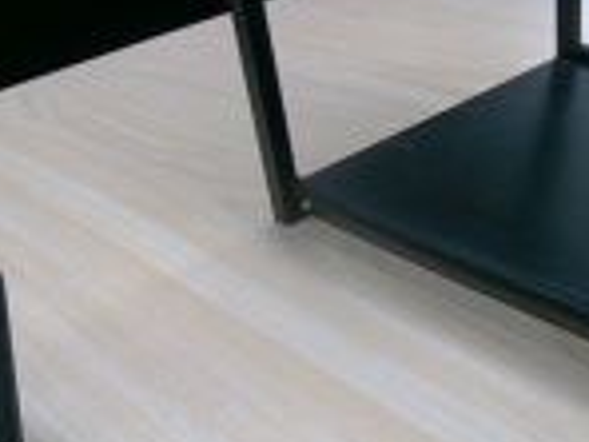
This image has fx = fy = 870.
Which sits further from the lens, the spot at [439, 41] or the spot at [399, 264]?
The spot at [439, 41] lies farther out.
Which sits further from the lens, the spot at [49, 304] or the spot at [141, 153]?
The spot at [141, 153] lies farther out.
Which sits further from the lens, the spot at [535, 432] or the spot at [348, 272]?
The spot at [348, 272] lies farther out.
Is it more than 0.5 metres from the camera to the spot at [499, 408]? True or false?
false
